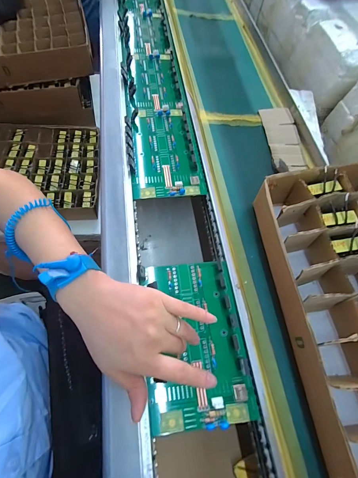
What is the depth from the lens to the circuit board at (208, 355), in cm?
30.4
